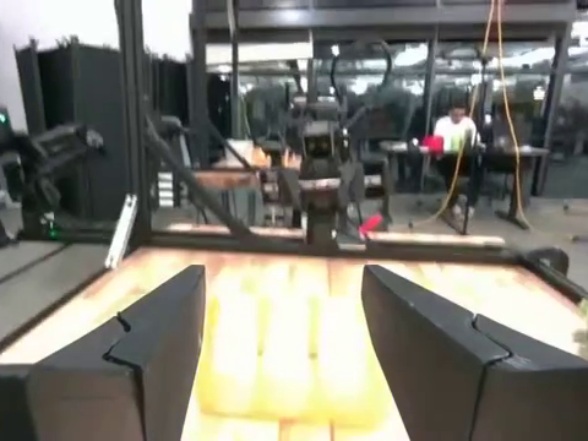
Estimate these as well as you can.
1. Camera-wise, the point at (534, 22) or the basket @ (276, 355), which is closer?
the basket @ (276, 355)
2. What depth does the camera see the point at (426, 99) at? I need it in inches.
175.3 inches
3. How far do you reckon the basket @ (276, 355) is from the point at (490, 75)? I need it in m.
4.812 meters
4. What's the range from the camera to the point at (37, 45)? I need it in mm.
3695 millimeters
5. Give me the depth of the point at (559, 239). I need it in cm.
340.4 centimeters
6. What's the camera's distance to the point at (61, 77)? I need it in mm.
3430 millimeters
